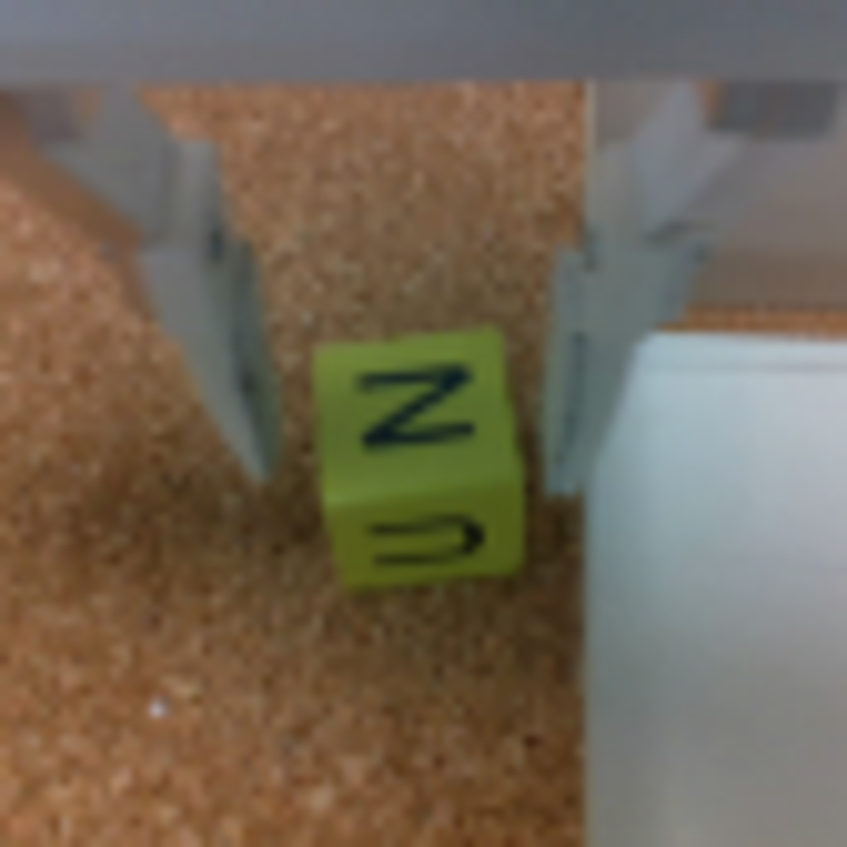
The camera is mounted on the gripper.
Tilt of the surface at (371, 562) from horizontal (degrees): 88
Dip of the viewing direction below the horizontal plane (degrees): 57
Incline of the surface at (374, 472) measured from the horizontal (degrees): 2
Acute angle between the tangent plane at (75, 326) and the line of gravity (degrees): 90
